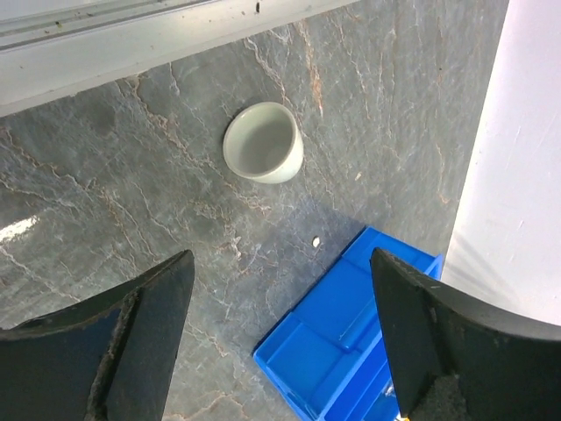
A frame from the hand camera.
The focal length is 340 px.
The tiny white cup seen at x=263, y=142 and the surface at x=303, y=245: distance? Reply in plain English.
In the real scene, the tiny white cup seen at x=263, y=142 and the surface at x=303, y=245 are separated by 0.132 m, point to point.
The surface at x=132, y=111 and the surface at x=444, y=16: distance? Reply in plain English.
In the real scene, the surface at x=132, y=111 and the surface at x=444, y=16 are separated by 0.324 m, point to point.
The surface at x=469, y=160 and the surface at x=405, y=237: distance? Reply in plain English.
In the real scene, the surface at x=469, y=160 and the surface at x=405, y=237 are separated by 0.202 m, point to point.
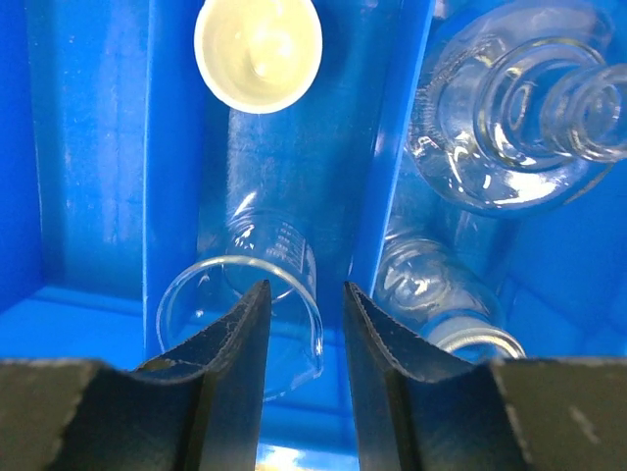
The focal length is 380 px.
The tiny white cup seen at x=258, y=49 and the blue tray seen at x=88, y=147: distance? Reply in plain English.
In the real scene, the tiny white cup seen at x=258, y=49 and the blue tray seen at x=88, y=147 are separated by 0.096 m, point to point.
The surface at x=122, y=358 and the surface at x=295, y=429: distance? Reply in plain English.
In the real scene, the surface at x=122, y=358 and the surface at x=295, y=429 are separated by 0.080 m, point to point.
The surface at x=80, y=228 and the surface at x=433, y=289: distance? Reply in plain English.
In the real scene, the surface at x=80, y=228 and the surface at x=433, y=289 are separated by 0.176 m, point to point.
